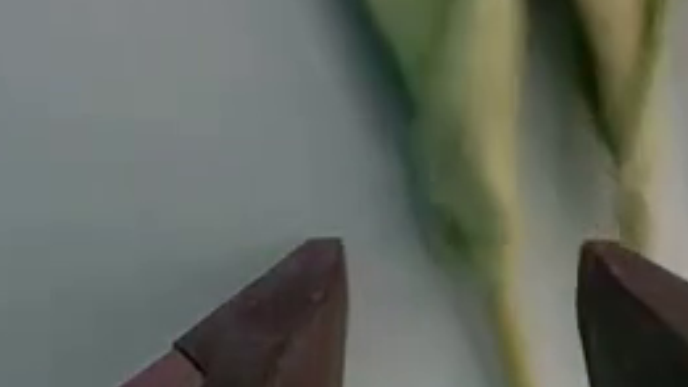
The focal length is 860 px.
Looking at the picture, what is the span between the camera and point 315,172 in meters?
0.104

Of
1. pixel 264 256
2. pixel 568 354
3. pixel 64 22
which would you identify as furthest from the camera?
pixel 568 354

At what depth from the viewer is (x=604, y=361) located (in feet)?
0.309

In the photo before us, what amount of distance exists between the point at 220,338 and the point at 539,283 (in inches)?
2.76

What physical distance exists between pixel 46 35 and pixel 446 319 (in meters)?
0.069

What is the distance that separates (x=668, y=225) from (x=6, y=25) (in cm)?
12.0

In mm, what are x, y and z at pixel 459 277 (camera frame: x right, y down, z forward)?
(17, 12, 124)

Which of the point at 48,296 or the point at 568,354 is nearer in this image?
the point at 48,296

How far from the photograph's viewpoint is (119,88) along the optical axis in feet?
0.287

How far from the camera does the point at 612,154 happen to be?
0.134m

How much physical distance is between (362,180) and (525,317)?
4.2 cm

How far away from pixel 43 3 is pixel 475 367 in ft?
0.270

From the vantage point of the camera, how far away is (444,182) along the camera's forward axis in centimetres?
11.1

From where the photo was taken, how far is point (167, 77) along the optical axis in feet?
0.297

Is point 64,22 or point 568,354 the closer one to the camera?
point 64,22

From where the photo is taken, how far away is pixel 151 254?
9.4cm

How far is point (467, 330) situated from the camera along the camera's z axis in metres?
0.128

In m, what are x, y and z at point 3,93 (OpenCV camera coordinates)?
(-0.032, -0.009, 0.081)

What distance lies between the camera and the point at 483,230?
11.4cm

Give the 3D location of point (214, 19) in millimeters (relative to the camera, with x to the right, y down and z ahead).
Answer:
(-14, -19, 92)

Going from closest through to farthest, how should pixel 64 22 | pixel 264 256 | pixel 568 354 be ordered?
pixel 64 22
pixel 264 256
pixel 568 354

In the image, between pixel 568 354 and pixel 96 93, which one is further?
pixel 568 354
